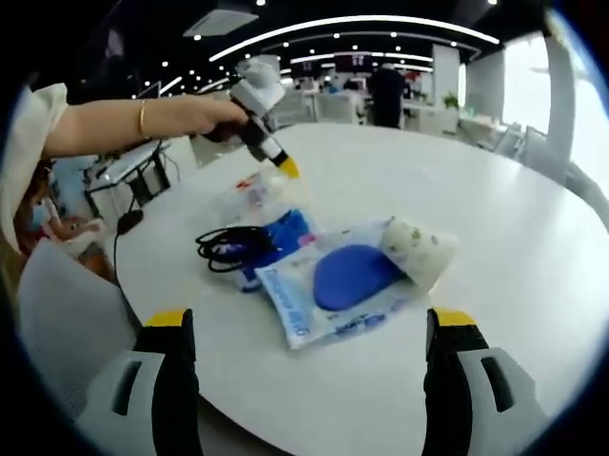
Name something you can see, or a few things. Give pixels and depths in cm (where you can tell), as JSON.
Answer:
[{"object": "clear wrapper", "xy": [347, 275]}, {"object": "coiled black cable", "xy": [226, 250]}, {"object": "white round table", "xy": [495, 209]}, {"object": "paper cup", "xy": [419, 249], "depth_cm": 18.1}, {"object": "blue flat pack", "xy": [289, 231], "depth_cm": 28.6}, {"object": "bottle", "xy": [254, 195]}]

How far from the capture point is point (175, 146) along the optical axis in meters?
1.574

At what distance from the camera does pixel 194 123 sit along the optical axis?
21.9 centimetres

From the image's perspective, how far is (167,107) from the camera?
180 mm

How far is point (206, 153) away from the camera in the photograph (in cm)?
345.6

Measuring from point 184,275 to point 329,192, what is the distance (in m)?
0.310

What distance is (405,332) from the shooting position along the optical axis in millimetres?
170

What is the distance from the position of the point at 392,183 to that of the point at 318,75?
11.069 feet

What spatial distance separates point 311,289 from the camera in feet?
0.720

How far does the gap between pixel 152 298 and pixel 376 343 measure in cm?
30.5

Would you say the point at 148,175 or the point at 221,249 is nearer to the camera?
the point at 221,249

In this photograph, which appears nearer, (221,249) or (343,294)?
(343,294)

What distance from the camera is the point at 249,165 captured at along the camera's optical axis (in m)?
0.589

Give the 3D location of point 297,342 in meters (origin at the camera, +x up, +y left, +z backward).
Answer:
(-0.108, 0.010, -0.162)

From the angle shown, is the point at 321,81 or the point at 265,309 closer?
the point at 265,309

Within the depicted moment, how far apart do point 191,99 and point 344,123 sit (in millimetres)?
2331

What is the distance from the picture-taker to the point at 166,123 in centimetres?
18.9

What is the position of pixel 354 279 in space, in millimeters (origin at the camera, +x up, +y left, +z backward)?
(-62, -52, -218)
